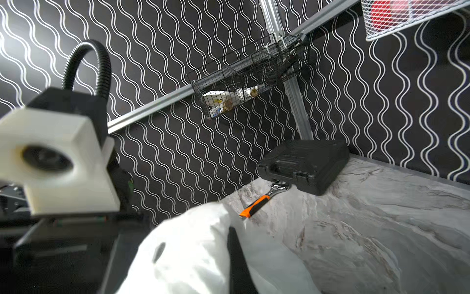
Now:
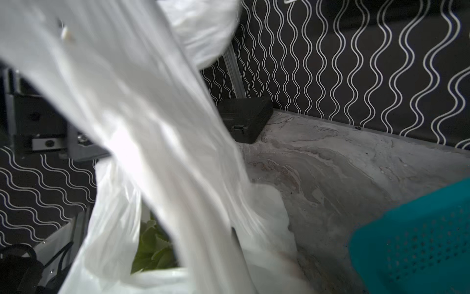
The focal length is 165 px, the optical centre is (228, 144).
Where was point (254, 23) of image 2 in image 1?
[324, 63]
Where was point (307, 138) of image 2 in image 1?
[408, 203]
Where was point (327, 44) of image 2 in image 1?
[437, 78]
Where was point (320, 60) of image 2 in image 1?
[425, 99]
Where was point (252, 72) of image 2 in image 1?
[321, 112]
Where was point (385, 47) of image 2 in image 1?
out of view
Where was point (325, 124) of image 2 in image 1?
[442, 186]
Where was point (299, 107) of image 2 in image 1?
[391, 156]
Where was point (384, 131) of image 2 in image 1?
out of view
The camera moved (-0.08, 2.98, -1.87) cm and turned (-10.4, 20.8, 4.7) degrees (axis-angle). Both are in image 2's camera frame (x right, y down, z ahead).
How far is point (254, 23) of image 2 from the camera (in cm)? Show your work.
Match in image 1: (324, 63)
Lens distortion: small, but non-square pixels can throw off triangulation
Estimated depth: about 55.5 cm
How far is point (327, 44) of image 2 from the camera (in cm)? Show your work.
Match in image 1: (437, 78)
Lens distortion: small, but non-square pixels can throw off triangulation
Estimated depth: about 42.1 cm
